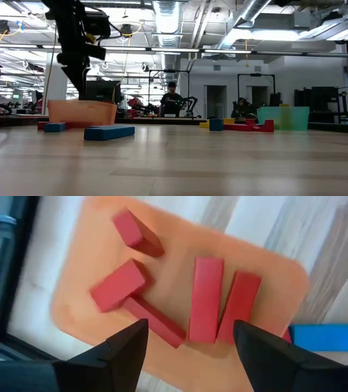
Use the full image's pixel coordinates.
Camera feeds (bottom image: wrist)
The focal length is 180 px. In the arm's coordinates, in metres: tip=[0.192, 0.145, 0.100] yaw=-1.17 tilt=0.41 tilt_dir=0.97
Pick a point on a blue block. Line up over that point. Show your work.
Blue block: pixel (318, 338)
Spot straight below the gripper: (202, 313)
Offset right in the picture ≈ 0.114 m
Offset up in the picture ≈ -0.024 m
Picture right, in the arm's axes = (cos(yaw), sin(yaw)) = (cos(-1.17), sin(-1.17)) = (0.390, -0.921)
Picture up, in the arm's axes = (-sin(yaw), cos(yaw)) = (0.921, 0.390)
Move = offset right × picture right + offset up × picture up = 0.114 × (0.390, -0.921) + (-0.024) × (0.921, 0.390) = (0.022, -0.114) m
New position = tip + move = (0.192, 0.145) + (0.022, -0.114) = (0.214, 0.031) m
Length of the move = √(0.022² + (-0.114)²) = 0.116 m
Lined up already (within 0.02 m)? 0.116 ≥ 0.02, so no
